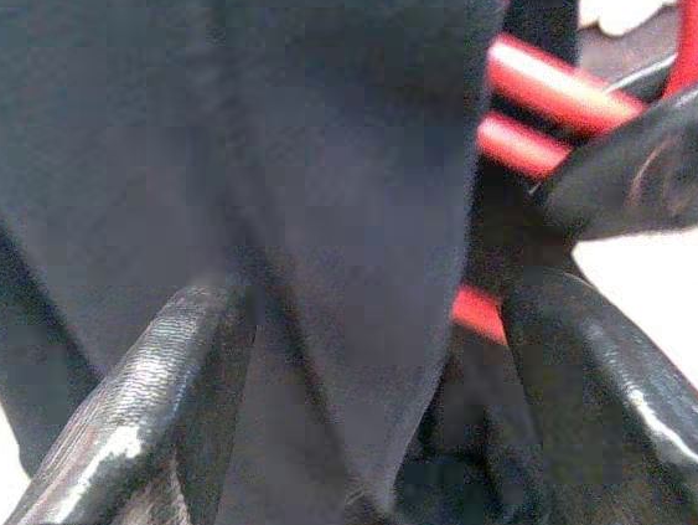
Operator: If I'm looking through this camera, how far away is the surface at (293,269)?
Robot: 0.102 m
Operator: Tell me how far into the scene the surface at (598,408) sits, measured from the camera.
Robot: 0.066 m
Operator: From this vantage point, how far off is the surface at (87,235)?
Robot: 0.113 m
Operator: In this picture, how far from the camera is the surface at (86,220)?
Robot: 0.110 m
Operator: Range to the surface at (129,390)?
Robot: 0.061 m
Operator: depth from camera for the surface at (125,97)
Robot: 0.088 m
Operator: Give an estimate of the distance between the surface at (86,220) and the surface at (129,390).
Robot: 0.064 m
